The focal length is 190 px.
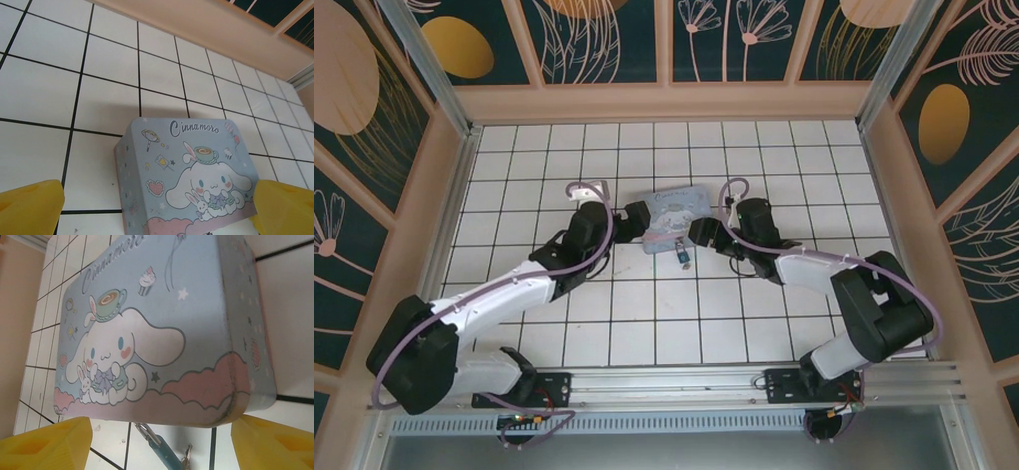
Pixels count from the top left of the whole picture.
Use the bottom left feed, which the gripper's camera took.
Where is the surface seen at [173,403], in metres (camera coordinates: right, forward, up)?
(0.007, 0.084, -0.021)

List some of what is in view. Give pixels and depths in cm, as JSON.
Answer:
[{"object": "padlock", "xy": [160, 452], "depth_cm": 13.7}, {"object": "tin", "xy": [161, 318], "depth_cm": 9.7}, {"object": "key", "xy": [187, 456], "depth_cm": 15.8}]

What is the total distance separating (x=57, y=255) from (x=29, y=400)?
390mm

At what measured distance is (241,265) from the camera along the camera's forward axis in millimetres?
107

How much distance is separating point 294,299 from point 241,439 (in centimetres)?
9.8

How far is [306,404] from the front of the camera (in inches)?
4.38

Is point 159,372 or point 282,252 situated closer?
point 159,372

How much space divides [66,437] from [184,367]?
53 millimetres

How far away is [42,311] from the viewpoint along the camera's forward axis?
53.3 cm

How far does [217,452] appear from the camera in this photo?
0.142 meters

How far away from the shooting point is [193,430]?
159 millimetres

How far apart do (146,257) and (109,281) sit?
0.128 ft

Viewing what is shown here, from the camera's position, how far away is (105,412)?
120 millimetres

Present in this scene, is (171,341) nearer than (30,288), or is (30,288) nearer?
(171,341)

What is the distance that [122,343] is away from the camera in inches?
4.59

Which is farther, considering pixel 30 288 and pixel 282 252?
pixel 30 288

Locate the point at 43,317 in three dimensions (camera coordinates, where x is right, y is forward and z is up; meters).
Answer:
(-0.304, 0.515, 0.101)

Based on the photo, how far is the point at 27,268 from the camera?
25.23 inches
